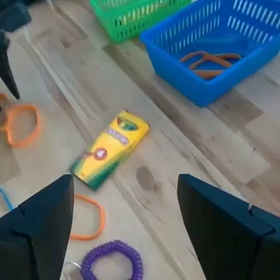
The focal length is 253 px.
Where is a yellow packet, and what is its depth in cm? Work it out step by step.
Location: (110, 147)
Endpoints: (82, 180), (138, 117)
Apparent span = sqrt((138 - 82)^2 + (180 - 117)^2) = 84 px
Real span ≈ 9.7 cm
Depth = focal length * real span / apparent span = 253 * 9.7 / 84 = 29.2 cm
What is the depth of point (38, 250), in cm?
6.3
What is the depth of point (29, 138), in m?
0.321
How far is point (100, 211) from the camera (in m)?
0.254
